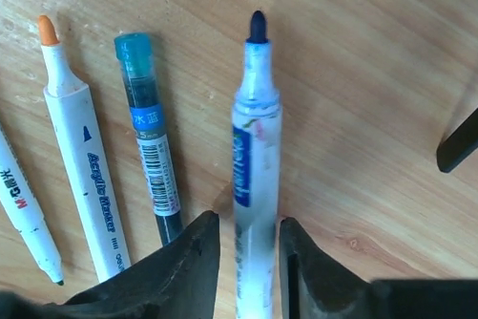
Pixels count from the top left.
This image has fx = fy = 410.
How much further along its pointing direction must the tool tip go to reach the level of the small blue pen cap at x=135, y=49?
0.6 in.

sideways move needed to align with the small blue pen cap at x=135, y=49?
Left by 1.2 in.

